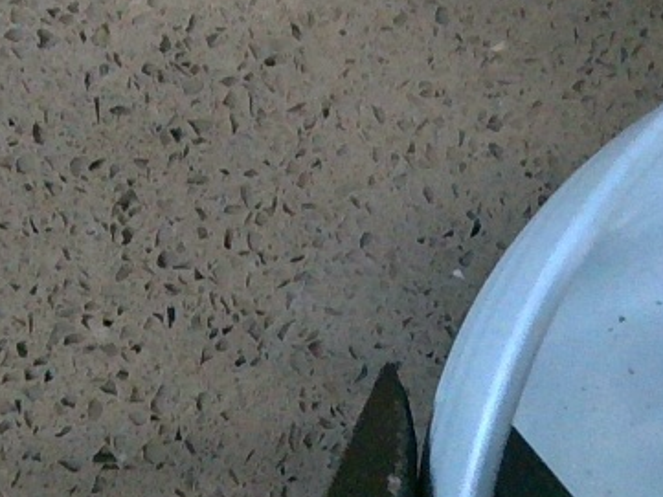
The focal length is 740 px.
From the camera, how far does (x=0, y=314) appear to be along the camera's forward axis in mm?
116

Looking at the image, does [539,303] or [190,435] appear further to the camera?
[190,435]

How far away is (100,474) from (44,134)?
0.055m

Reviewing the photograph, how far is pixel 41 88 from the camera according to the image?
4.71 inches

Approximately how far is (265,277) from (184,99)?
0.110 feet

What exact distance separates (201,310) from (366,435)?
0.162ft

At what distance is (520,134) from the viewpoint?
0.142m

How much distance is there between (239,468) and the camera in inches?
4.86

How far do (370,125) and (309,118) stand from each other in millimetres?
11

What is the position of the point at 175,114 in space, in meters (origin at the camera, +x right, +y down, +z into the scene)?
(-0.027, -0.023, 0.125)

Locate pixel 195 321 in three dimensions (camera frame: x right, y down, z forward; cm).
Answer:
(-2.3, 1.2, 12.4)

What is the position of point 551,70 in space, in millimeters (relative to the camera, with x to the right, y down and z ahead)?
(44, -36, 146)

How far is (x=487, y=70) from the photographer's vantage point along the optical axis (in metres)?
0.142

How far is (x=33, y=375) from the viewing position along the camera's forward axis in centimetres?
11.6

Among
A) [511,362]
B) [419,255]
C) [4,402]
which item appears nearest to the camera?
[511,362]

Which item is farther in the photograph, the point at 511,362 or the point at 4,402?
the point at 4,402

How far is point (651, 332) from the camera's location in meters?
0.131

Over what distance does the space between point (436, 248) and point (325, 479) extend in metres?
0.046

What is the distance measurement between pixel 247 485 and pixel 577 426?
5.8 centimetres

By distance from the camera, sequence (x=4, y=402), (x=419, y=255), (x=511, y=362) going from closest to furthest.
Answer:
(x=511, y=362), (x=4, y=402), (x=419, y=255)

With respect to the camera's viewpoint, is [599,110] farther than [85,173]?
Yes

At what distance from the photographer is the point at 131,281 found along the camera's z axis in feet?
0.398

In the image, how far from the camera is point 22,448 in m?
0.115
